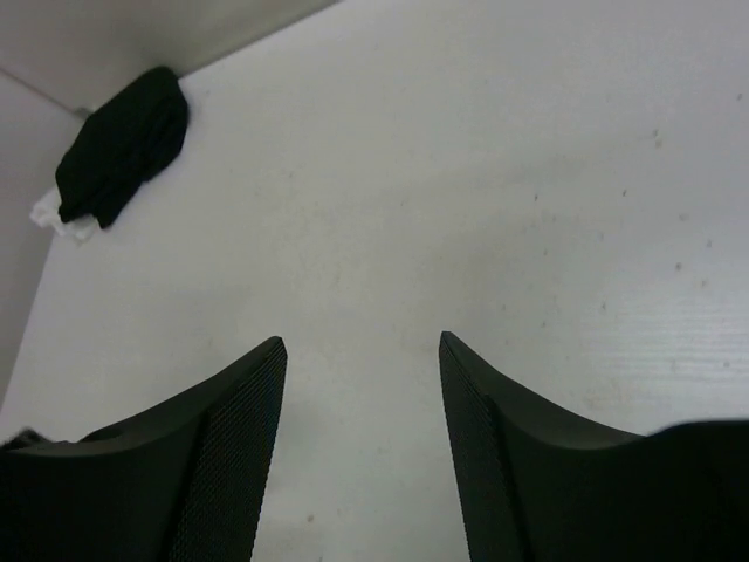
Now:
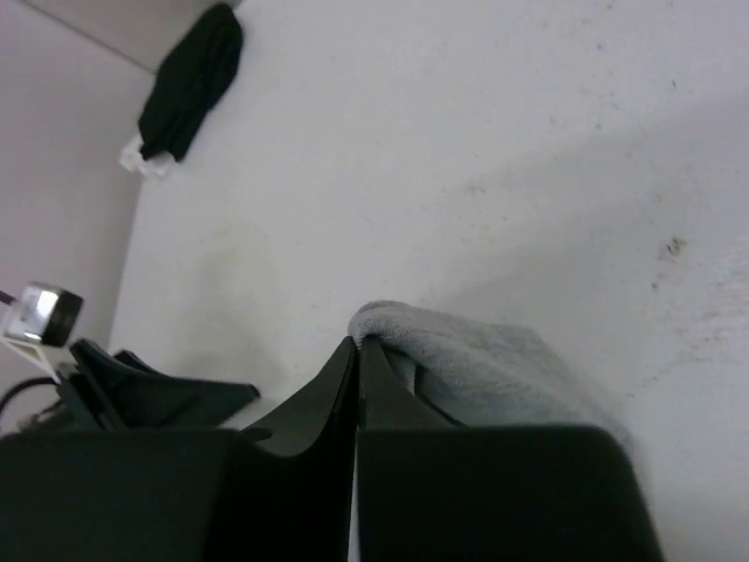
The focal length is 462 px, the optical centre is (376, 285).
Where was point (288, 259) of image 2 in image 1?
hidden
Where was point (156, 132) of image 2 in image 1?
[79, 195]
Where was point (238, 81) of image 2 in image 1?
[181, 158]
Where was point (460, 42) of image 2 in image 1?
[422, 202]
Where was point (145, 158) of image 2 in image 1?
[64, 220]
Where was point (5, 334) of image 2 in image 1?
out of view
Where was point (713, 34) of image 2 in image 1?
[632, 270]
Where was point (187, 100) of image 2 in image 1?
[122, 169]
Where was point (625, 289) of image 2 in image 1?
hidden
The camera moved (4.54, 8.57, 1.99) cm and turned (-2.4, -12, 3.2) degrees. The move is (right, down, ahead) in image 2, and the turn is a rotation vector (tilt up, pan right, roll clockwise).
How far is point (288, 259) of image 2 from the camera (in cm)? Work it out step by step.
In image 1: hidden, so can't triangulate
Depth by eye ≈ 40.1 cm
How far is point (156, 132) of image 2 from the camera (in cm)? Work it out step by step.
In image 1: (79, 195)
Lens distortion: small
With the camera's turn undone = (79, 195) rotated by (2.4, 12, -3.2) degrees = (195, 198)
Parallax in y = 198 - 132 = 66 px
Pixels from centre = 198 - 285 = -87 px
Depth = (focal length · move down - pixels from centre · move ahead) / parallax = (462 · 8.57 - (-87) · 1.99) / 66 = (3959.34 - (-173.13)) / 66 = 4132.47 / 66 = 62.6 cm
